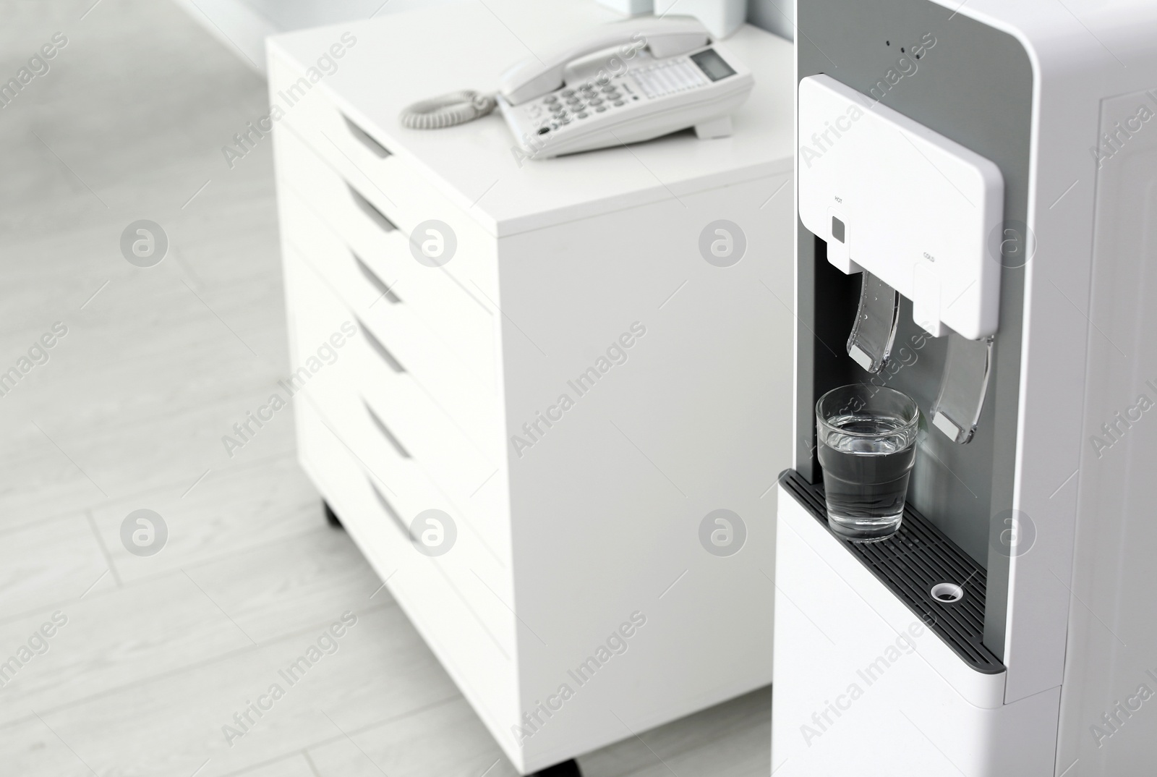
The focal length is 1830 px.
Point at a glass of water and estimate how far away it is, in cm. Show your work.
Pixel: (865, 458)
Edges: (865, 541), (867, 385)
Size in the image = sqrt((867 - 865)^2 + (541 - 385)^2) = 156 px
Physical size: about 10.2 cm
Depth = focal length * physical size / size in the image = 1830 * 10.2 / 156 = 119.7 cm
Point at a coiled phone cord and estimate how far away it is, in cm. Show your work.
Pixel: (447, 110)
Edges: (399, 119), (497, 101)
Size in the image = sqrt((497 - 399)^2 + (119 - 101)^2) = 100 px
Physical size: about 8.3 cm
Depth = focal length * physical size / size in the image = 1830 * 8.3 / 100 = 151.9 cm
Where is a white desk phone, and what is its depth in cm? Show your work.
Pixel: (609, 92)
Edges: (400, 119), (748, 71)
Size in the image = sqrt((748 - 400)^2 + (119 - 71)^2) = 351 px
Physical size: about 28.2 cm
Depth = focal length * physical size / size in the image = 1830 * 28.2 / 351 = 147.0 cm
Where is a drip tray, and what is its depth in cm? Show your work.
Pixel: (919, 576)
Edges: (790, 469), (1002, 663)
Size in the image = sqrt((1002 - 790)^2 + (663 - 469)^2) = 287 px
Physical size: about 18.5 cm
Depth = focal length * physical size / size in the image = 1830 * 18.5 / 287 = 118.0 cm
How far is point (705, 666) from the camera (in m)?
1.610
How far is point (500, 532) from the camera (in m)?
1.478
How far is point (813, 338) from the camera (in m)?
1.222
